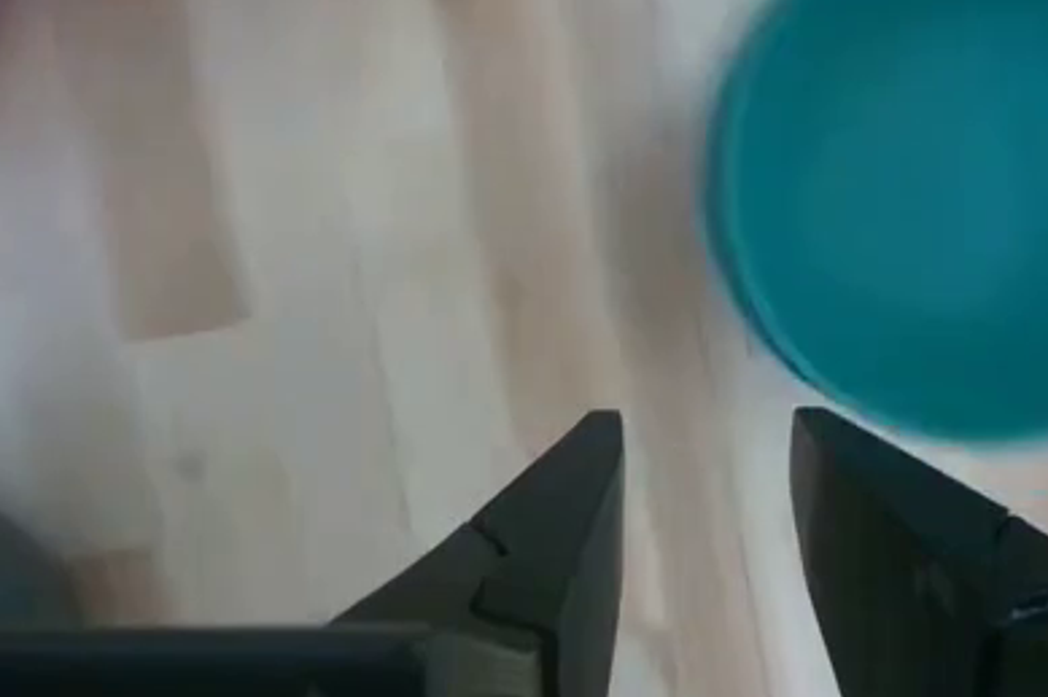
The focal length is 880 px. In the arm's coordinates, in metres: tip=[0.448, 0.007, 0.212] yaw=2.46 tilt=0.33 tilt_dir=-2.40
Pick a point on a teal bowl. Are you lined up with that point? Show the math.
Teal bowl: at (987, 181)
Where the gripper would land: (621, 317)
Error right in the picture ≈ 0.114 m
Error up in the picture ≈ 0.048 m
Picture right, in the arm's axes = (cos(yaw), sin(yaw)) = (cos(2.46), sin(2.46)) = (-0.777, 0.630)
Picture up, in the arm's axes = (-sin(yaw), cos(yaw)) = (-0.630, -0.777)
Move = error right * picture right + error up * picture up = 0.114 * (-0.777, 0.630) + 0.048 * (-0.630, -0.777) = (-0.119, 0.035) m
Target = tip + move = (0.448, 0.007) + (-0.119, 0.035) = (0.329, 0.042) m
Length of the move = sqrt((-0.119)^2 + 0.035^2) = 0.124 m
Lined up (within 0.02 m)? 0.124 >= 0.02, so no
